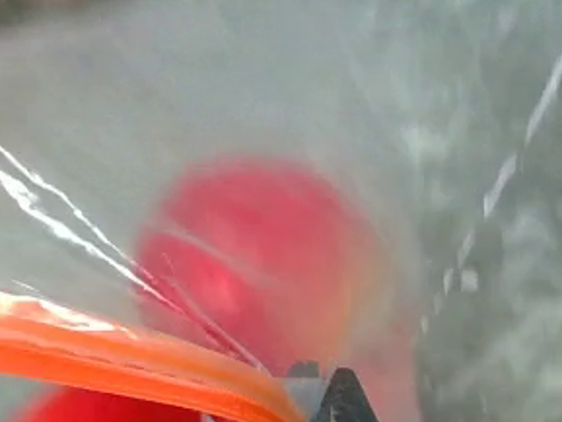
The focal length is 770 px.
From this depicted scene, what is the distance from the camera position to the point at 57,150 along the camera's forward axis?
0.475 meters

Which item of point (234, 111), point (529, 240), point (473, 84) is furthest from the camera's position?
point (234, 111)

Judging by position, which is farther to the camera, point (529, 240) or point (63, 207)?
point (63, 207)

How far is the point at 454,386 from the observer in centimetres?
35.2

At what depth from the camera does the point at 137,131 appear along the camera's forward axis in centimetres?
45.8

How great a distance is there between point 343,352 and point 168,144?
0.160 m

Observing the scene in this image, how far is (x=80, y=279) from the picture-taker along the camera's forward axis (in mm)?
445

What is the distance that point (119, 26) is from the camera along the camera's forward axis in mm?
483

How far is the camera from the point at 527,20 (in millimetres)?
390

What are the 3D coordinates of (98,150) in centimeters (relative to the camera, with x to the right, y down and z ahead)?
(-10.6, -3.4, 46.4)

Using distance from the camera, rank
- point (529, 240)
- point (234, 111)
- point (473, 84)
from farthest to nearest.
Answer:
point (234, 111) → point (473, 84) → point (529, 240)

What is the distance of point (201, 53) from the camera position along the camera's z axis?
17.96 inches

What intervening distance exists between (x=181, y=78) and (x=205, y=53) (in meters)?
0.020

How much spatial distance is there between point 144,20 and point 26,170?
0.375 feet

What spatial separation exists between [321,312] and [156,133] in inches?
5.86

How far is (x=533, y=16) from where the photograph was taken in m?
0.390

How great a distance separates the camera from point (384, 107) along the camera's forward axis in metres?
0.405

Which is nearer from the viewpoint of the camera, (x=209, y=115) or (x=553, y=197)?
(x=553, y=197)

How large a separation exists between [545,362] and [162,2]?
11.96 inches

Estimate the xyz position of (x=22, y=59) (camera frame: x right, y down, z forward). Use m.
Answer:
(-0.160, -0.093, 0.503)

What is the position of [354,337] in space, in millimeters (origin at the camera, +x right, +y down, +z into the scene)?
(37, 63, 375)

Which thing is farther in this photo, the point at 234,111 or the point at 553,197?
the point at 234,111

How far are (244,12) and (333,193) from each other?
12.5 cm
